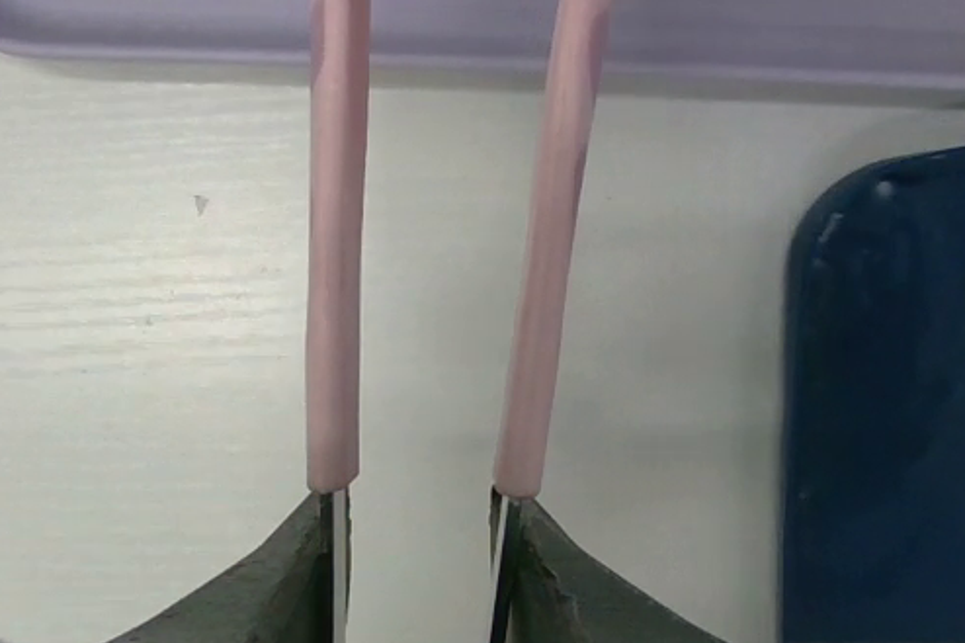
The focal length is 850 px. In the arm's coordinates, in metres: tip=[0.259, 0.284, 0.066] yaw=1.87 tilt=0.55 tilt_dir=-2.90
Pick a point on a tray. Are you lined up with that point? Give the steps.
Tray: pixel (813, 6)
Where the gripper would land: (412, 394)
Gap right in the image: about 0.083 m
Gap up in the image: about 0.084 m
Image right, in the arm's axes = (cos(yaw), sin(yaw)) = (cos(1.87), sin(1.87)) = (-0.295, 0.956)
Image up, in the arm's axes = (-sin(yaw), cos(yaw)) = (-0.956, -0.295)
Move = gap right * image right + gap up * image up = 0.083 * (-0.295, 0.956) + 0.084 * (-0.956, -0.295) = (-0.105, 0.055) m
Target = tip + move = (0.259, 0.284) + (-0.105, 0.055) = (0.154, 0.339) m
Length of the move = sqrt((-0.105)^2 + 0.055^2) = 0.119 m
Lined up (within 0.02 m)? 0.119 >= 0.02, so no
